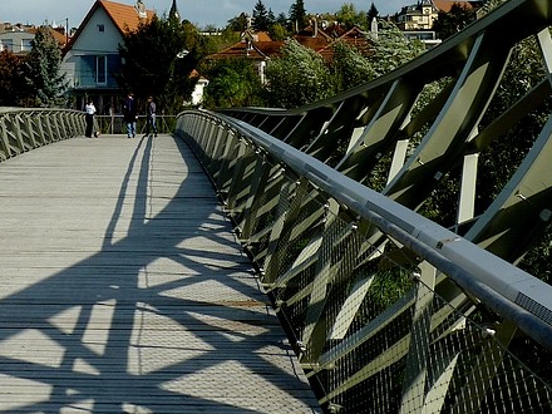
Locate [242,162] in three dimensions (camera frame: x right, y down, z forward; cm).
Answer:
(-32, -43, 1052)

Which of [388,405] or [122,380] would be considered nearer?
[388,405]

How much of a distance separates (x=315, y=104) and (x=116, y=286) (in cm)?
512

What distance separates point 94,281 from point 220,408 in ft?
9.70

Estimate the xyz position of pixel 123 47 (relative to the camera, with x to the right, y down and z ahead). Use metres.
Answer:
(-9.37, -9.84, 66.98)

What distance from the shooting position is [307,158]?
19.4 ft

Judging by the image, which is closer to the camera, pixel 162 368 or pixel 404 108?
pixel 162 368

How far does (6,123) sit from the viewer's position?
20538 mm

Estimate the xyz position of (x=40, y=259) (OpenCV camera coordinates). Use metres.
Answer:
(-1.81, 0.40, 8.39)

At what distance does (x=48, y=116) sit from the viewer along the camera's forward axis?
1064 inches

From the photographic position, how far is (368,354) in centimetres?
448

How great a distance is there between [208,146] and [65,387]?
12315mm

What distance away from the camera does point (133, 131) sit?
106 feet

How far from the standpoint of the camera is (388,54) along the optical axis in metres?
21.0

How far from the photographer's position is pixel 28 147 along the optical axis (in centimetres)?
2226

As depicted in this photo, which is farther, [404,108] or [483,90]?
[404,108]

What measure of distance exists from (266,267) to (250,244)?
134 cm

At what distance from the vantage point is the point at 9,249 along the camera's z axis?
884 centimetres

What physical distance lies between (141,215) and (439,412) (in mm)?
8025

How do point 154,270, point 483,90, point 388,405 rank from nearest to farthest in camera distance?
point 388,405, point 483,90, point 154,270

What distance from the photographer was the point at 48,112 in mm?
27021

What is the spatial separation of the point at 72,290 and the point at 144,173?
8.66 meters

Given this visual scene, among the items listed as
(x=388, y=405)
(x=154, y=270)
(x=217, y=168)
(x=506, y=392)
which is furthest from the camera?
(x=217, y=168)
